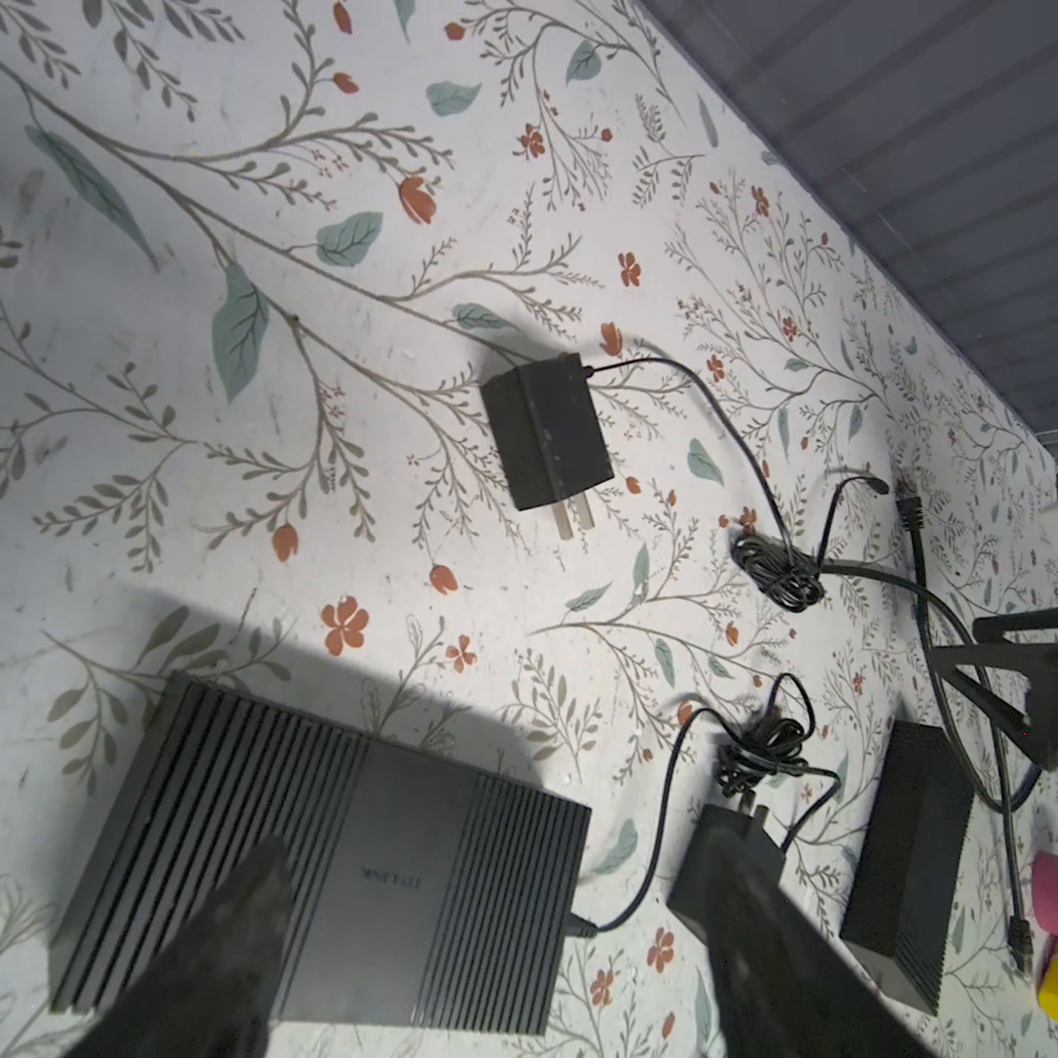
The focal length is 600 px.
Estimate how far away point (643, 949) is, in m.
0.25
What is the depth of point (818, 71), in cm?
37.9
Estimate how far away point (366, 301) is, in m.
0.21
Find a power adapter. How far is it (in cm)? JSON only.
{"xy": [544, 424], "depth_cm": 21.6}
